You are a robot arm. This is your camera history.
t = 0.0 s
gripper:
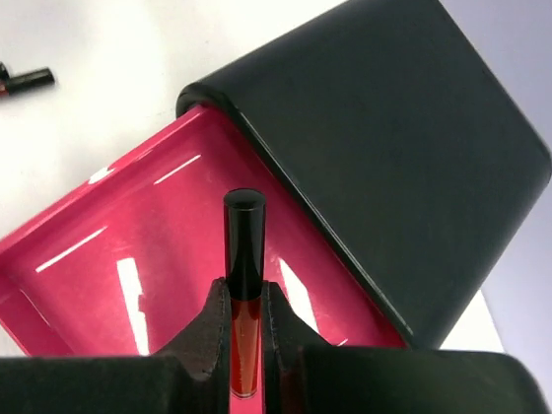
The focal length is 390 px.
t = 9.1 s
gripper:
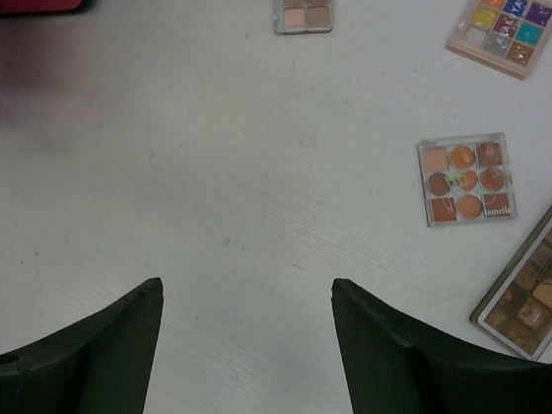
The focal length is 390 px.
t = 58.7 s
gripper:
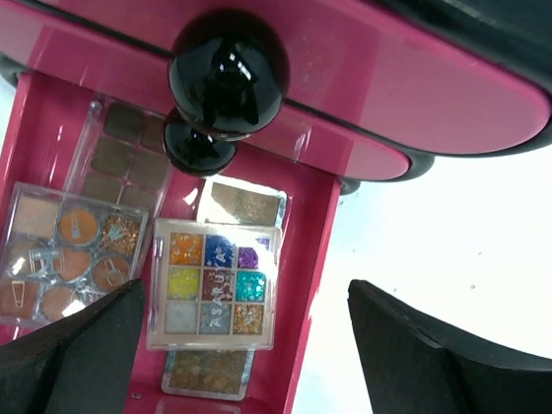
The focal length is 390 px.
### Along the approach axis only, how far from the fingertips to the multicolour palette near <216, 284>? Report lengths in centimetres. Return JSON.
{"answer_cm": 3.7}

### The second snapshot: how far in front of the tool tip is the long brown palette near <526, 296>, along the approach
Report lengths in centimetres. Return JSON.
{"answer_cm": 7.5}

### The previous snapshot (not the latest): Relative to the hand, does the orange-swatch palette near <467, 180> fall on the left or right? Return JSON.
{"answer": "right"}

